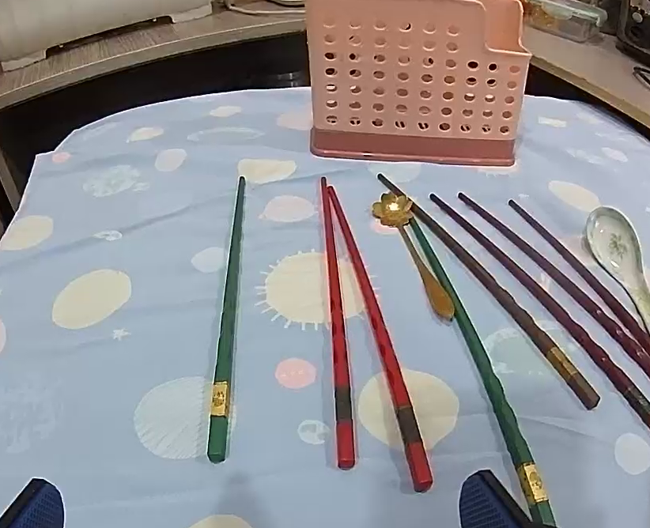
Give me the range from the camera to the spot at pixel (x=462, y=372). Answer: 23.4 centimetres
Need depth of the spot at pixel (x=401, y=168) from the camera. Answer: 39.3 centimetres
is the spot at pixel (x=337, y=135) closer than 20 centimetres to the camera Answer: no
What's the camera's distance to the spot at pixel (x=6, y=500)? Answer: 16.7 centimetres
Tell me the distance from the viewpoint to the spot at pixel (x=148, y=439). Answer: 20.0 centimetres
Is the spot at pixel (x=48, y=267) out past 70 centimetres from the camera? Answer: no
